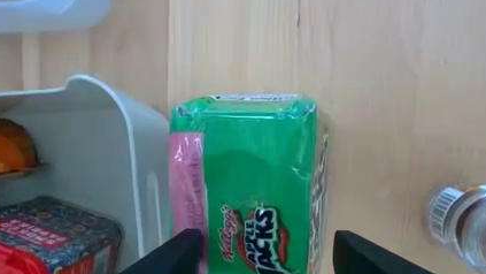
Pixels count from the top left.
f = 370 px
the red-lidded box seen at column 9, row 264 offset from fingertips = 0.103 metres left; 0.030 metres down; 0.037 metres forward
